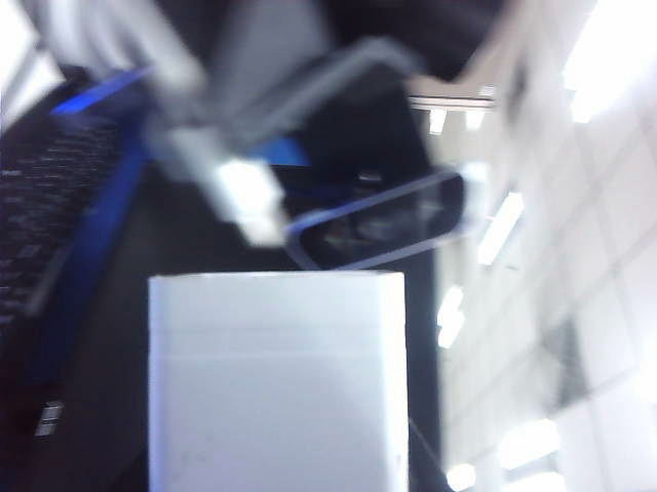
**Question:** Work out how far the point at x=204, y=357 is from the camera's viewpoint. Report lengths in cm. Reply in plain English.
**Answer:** The point at x=204, y=357 lies at roughly 7.7 cm from the camera.

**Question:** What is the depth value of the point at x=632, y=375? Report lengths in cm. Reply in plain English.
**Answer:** The depth of the point at x=632, y=375 is 242.5 cm.

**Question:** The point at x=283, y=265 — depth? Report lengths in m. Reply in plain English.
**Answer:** Relative to the camera, the point at x=283, y=265 sits at a depth of 0.493 m.

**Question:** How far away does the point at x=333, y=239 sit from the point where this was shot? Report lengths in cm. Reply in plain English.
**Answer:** The depth of the point at x=333, y=239 is 19.2 cm.

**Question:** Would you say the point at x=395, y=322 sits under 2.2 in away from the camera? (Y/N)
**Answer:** N

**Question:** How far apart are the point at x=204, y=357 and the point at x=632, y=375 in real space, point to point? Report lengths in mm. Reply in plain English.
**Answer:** Measured point to point, the point at x=204, y=357 and the point at x=632, y=375 are 2899 mm apart.

